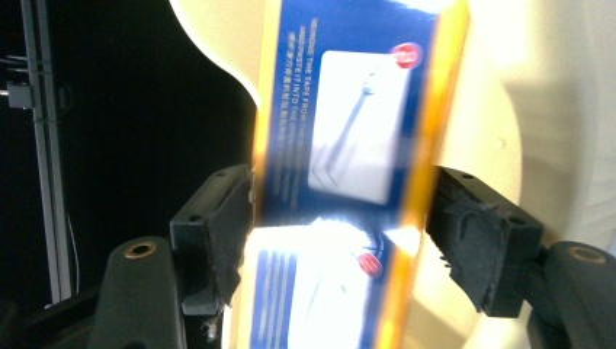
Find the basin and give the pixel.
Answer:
(500, 102)

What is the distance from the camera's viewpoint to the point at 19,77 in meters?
0.64

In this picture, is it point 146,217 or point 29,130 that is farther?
point 146,217

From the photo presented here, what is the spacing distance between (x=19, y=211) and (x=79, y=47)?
0.38 meters

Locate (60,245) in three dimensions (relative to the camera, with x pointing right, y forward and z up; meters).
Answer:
(-0.587, 0.743, -0.168)

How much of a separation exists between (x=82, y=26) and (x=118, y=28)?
2.64 inches

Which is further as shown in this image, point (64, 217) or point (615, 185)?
point (64, 217)

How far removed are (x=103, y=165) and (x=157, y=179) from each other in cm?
12.3

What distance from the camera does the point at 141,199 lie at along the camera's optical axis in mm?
812

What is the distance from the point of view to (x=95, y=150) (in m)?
0.73

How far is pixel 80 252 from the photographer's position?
2.538ft

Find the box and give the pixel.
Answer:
[349, 131]

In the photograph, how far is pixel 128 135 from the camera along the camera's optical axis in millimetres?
758

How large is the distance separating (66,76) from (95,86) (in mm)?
53

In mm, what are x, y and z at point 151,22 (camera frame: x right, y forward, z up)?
(-357, 719, 347)

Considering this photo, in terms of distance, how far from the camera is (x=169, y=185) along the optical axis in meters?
0.83

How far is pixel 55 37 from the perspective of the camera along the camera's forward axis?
64.4 cm

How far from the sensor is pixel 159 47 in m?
0.73
